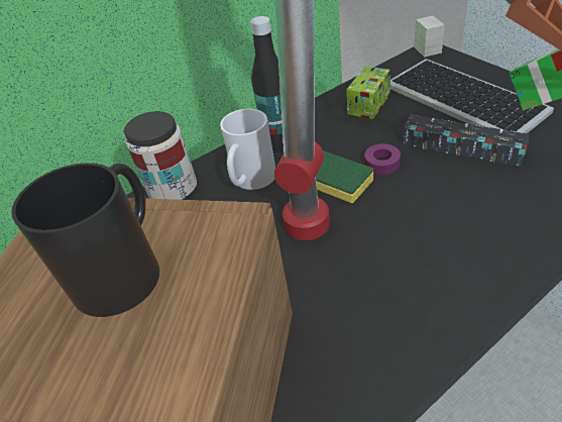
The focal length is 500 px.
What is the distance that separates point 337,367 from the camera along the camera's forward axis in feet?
1.955

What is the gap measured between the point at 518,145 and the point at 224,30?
75.2cm

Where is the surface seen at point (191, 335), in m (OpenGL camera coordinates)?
(-0.076, -0.106, -0.429)

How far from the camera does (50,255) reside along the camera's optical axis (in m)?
0.402

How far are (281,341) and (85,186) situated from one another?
0.287 meters

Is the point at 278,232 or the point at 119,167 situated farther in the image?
the point at 278,232

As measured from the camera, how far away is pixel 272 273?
54.5 centimetres

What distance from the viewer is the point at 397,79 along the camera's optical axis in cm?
103.2

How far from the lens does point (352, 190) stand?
788 mm

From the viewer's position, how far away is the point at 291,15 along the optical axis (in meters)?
0.530

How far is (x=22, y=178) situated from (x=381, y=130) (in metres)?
0.767

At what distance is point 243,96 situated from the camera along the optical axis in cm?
136.0

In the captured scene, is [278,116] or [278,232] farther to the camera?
[278,116]

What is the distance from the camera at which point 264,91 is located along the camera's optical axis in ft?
2.762

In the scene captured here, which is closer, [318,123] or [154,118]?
[154,118]

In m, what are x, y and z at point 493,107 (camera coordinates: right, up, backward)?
(0.400, 0.194, -0.919)

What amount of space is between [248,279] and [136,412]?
0.478ft

